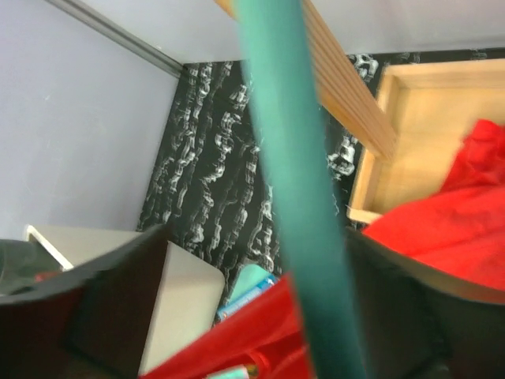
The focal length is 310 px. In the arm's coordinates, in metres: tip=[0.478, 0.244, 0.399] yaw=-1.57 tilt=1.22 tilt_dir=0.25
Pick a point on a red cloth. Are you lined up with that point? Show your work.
Red cloth: at (451, 230)
Going straight down, the gripper lands at: (403, 262)
Offset right in the picture ≈ 0.070 m
Offset up in the picture ≈ 0.032 m
Picture right, in the arm's axes = (cos(yaw), sin(yaw)) = (cos(-1.57), sin(-1.57)) = (0.001, -1.000)
Picture up, in the arm's axes = (-sin(yaw), cos(yaw)) = (1.000, 0.001)
Move = offset right × picture right + offset up × picture up = 0.070 × (0.001, -1.000) + 0.032 × (1.000, 0.001) = (0.032, -0.070) m
Target = tip + move = (0.478, 0.244) + (0.032, -0.070) = (0.510, 0.174) m
Length of the move = √(0.032² + (-0.070)²) = 0.077 m
Lined up (within 0.02 m)? 0.077 ≥ 0.02, so no
